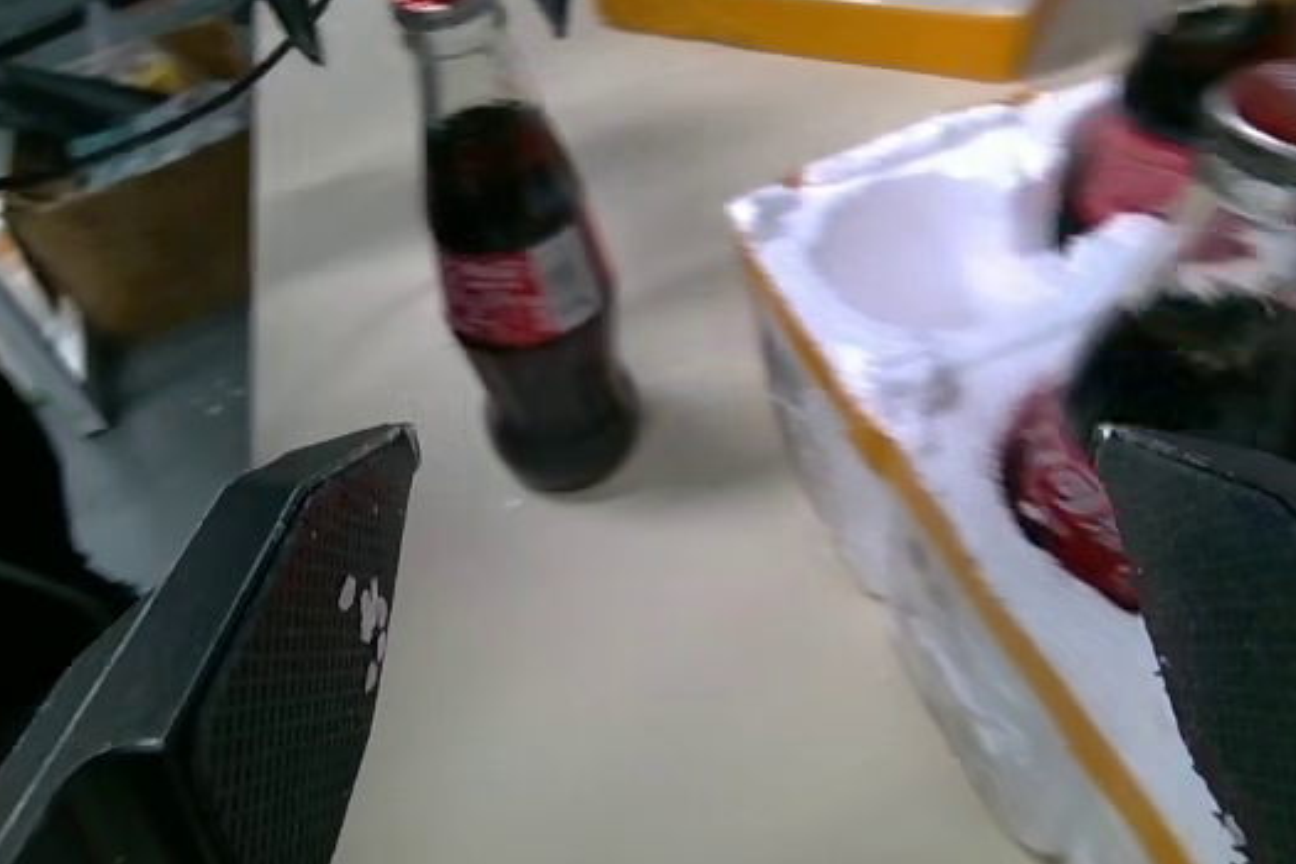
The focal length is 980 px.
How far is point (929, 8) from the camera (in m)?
0.47
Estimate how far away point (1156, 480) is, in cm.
8.9
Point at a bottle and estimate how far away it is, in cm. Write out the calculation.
Pixel: (522, 267)
Opposite edges: (436, 240), (585, 210)
Size in the image = sqrt((585 - 436)^2 + (240 - 210)^2) = 152 px
Actual size ≈ 4.6 cm
Distance = focal length * actual size / size in the image = 980 * 4.6 / 152 = 29.7 cm
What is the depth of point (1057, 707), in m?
0.19
